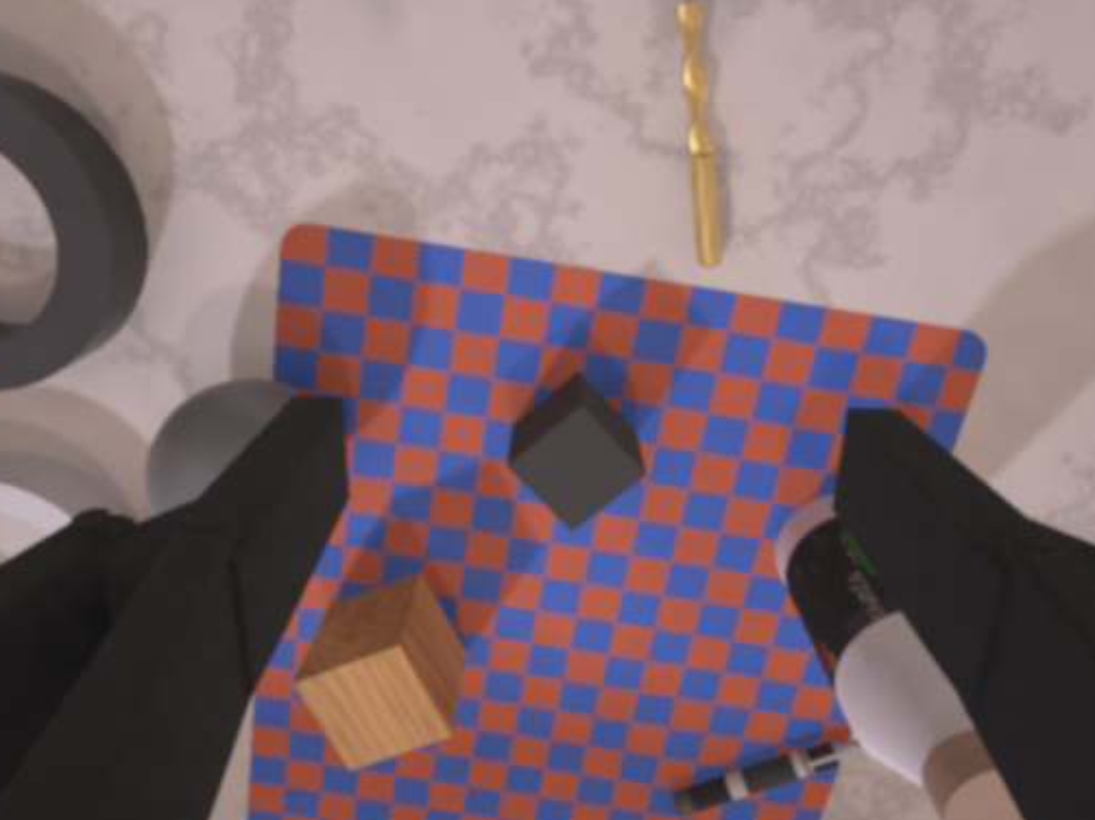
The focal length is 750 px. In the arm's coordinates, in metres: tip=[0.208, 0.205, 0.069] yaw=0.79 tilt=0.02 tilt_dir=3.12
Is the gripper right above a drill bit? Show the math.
Drill bit: pixel (699, 140)
Going straight down, the gripper lands at: (576, 283)
Gap right in the image ≈ 0.041 m
Gap up in the image ≈ 0.054 m
Image right, in the arm's axes = (cos(yaw), sin(yaw)) = (cos(0.79), sin(0.79)) = (0.704, 0.710)
Image up, in the arm's axes = (-sin(yaw), cos(yaw)) = (-0.710, 0.704)
Move = gap right × image right + gap up × image up = 0.041 × (0.704, 0.710) + 0.054 × (-0.710, 0.704) = (-0.009, 0.067) m
Target = tip + move = (0.208, 0.205) + (-0.009, 0.067) = (0.199, 0.272) m
Length of the move = √((-0.009)² + 0.067²) = 0.068 m
Lined up (within 0.02 m)? 0.068 ≥ 0.02, so no
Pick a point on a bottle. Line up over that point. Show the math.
Bottle: pixel (893, 683)
Going straight down, the gripper lands at: (576, 283)
Gap right in the image ≈ 0.095 m
Gap up in the image ≈ -0.097 m
Image right, in the arm's axes = (cos(yaw), sin(yaw)) = (cos(0.79), sin(0.79)) = (0.704, 0.710)
Image up, in the arm's axes = (-sin(yaw), cos(yaw)) = (-0.710, 0.704)
Move = gap right × image right + gap up × image up = 0.095 × (0.704, 0.710) + (-0.097) × (-0.710, 0.704) = (0.136, -0.001) m
Target = tip + move = (0.208, 0.205) + (0.136, -0.001) = (0.344, 0.204) m
Length of the move = √(0.136² + (-0.001)²) = 0.136 m
Lined up already (within 0.02 m)? 0.136 ≥ 0.02, so no
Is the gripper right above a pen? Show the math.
Pen: pixel (762, 775)
Going straight down, the gripper lands at: (576, 283)
Gap right in the image ≈ 0.090 m
Gap up in the image ≈ -0.223 m
Image right, in the arm's axes = (cos(yaw), sin(yaw)) = (cos(0.79), sin(0.79)) = (0.704, 0.710)
Image up, in the arm's axes = (-sin(yaw), cos(yaw)) = (-0.710, 0.704)
Move = gap right × image right + gap up × image up = 0.090 × (0.704, 0.710) + (-0.223) × (-0.710, 0.704) = (0.222, -0.093) m
Target = tip + move = (0.208, 0.205) + (0.222, -0.093) = (0.430, 0.112) m
Length of the move = √(0.222² + (-0.093)²) = 0.241 m
Lined up (within 0.02 m)? 0.241 ≥ 0.02, so no
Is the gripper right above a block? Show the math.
Block: pixel (574, 452)
Going straight down, the gripper lands at: (576, 283)
Gap right in the image ≈ 0.001 m
Gap up in the image ≈ -0.052 m
Image right, in the arm's axes = (cos(yaw), sin(yaw)) = (cos(0.79), sin(0.79)) = (0.704, 0.710)
Image up, in the arm's axes = (-sin(yaw), cos(yaw)) = (-0.710, 0.704)
Move = gap right × image right + gap up × image up = 0.001 × (0.704, 0.710) + (-0.052) × (-0.710, 0.704) = (0.038, -0.036) m
Target = tip + move = (0.208, 0.205) + (0.038, -0.036) = (0.246, 0.169) m
Length of the move = √(0.038² + (-0.036)²) = 0.052 m
Lined up (within 0.02 m)? 0.052 ≥ 0.02, so no
